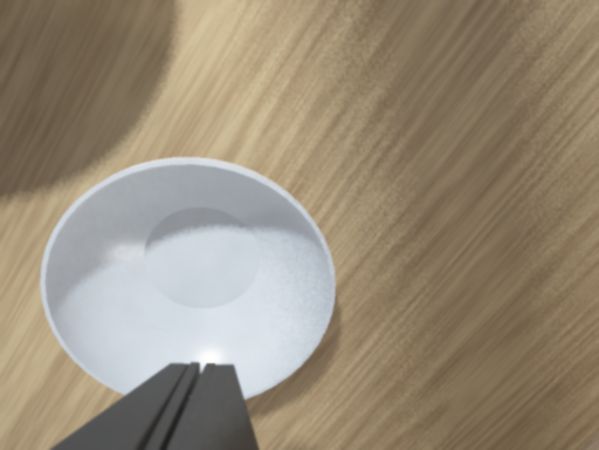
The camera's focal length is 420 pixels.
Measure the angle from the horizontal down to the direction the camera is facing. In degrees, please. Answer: 66°
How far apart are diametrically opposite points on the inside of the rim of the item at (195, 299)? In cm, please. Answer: 12 centimetres
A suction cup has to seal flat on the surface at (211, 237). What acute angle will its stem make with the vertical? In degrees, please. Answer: 0°
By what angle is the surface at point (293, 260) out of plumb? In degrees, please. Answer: 50°
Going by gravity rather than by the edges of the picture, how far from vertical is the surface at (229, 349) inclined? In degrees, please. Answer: 47°
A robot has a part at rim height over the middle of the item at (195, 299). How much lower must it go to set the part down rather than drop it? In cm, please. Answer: 4 centimetres
